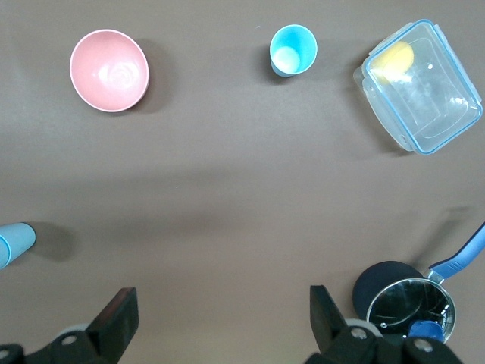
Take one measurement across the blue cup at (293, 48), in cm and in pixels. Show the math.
Real size ≈ 8.8 cm
Edge pixels: (293, 24), (293, 75)
Apparent size = 75 - 24 = 51 px
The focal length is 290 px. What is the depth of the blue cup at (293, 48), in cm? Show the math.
Depth = focal length · real size / apparent size = 290 · 8.8 / 51 = 50.0 cm
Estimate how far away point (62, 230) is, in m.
0.592
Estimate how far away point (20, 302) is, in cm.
61.9
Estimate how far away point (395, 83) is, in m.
0.503
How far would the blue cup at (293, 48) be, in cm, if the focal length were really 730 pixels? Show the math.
Depth = focal length · real size / apparent size = 730 · 8.8 / 51 = 126.0 cm
